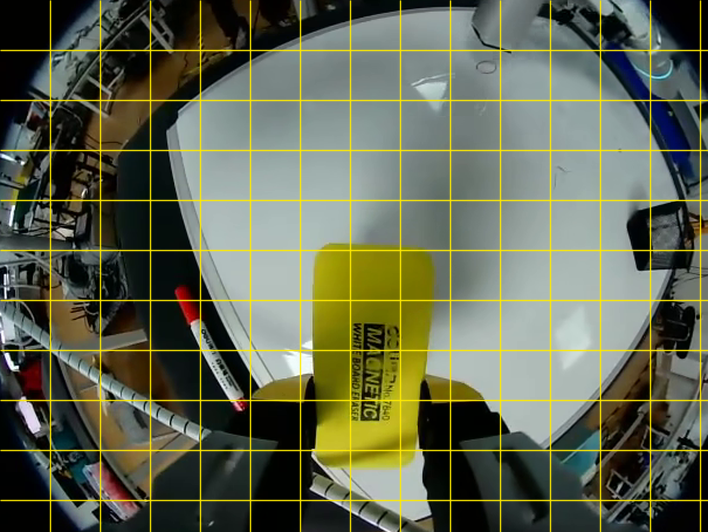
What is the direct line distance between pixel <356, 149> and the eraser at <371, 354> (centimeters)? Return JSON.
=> {"answer_cm": 16.9}
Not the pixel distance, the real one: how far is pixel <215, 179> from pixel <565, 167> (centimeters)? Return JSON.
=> {"answer_cm": 36.5}
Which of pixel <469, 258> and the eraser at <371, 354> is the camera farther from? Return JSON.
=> {"answer": "pixel <469, 258>"}
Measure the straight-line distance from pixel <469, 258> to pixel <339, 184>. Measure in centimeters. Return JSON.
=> {"answer_cm": 12.0}
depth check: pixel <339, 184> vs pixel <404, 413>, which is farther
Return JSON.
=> {"answer": "pixel <339, 184>"}
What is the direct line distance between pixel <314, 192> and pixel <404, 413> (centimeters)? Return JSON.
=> {"answer_cm": 16.9}
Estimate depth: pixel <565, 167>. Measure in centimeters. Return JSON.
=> {"answer_cm": 17.8}
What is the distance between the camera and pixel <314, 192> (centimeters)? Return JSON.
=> {"answer_cm": 19.4}
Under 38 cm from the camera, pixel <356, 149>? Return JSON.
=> {"answer": true}
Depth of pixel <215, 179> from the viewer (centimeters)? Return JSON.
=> {"answer_cm": 20.2}
